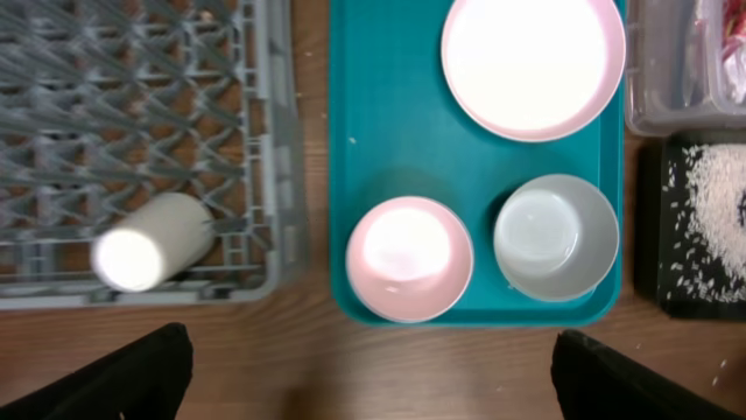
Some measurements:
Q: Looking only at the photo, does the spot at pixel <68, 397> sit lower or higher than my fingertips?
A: lower
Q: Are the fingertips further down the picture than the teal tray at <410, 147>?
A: yes
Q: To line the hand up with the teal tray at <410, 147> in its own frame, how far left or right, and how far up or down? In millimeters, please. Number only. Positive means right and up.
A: (39, -45)
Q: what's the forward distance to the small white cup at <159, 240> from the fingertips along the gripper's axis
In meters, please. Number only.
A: 0.189
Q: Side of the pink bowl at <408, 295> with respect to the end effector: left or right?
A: right
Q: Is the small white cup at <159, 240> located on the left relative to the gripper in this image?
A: yes
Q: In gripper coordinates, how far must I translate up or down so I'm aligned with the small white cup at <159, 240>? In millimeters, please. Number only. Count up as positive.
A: -82
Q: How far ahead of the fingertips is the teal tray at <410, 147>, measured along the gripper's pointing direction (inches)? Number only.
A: 12.6
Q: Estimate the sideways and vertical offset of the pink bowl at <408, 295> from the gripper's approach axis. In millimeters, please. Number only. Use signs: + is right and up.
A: (35, -172)
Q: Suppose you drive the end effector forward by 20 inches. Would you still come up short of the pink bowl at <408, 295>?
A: no
